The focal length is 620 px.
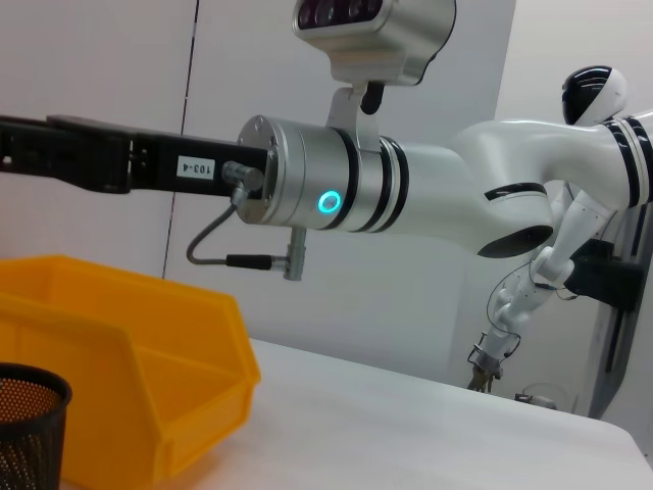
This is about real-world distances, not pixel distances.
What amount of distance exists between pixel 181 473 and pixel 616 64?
2.133m

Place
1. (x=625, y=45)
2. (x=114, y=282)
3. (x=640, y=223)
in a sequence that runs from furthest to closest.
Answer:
(x=625, y=45), (x=640, y=223), (x=114, y=282)

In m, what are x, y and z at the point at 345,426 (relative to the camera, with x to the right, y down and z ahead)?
(0.024, 0.167, 0.584)

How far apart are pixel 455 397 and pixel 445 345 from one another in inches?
3.45

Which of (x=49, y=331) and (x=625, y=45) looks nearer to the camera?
(x=49, y=331)

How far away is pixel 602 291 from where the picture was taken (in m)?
1.779

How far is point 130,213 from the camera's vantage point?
0.817 meters

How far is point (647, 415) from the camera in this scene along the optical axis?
5.524ft

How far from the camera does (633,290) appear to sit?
172.8 cm

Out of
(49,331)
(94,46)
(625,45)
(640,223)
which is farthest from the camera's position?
(625,45)

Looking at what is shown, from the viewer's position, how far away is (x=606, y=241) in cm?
183.1

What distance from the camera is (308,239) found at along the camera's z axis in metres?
0.797

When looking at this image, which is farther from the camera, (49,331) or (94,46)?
(94,46)

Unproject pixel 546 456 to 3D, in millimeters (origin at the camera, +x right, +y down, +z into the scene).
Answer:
(212, 196, 589)

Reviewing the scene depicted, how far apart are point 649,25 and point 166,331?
84.50 inches

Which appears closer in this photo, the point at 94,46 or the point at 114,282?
the point at 114,282

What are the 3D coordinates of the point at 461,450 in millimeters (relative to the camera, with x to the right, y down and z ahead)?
(130, 186, 572)

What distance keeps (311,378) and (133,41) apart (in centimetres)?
44.7

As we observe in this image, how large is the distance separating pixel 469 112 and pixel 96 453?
555 millimetres

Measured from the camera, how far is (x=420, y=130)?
0.757m

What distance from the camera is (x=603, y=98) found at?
1.802 m

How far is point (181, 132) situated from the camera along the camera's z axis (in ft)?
2.681

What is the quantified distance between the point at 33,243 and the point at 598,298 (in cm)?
153.6
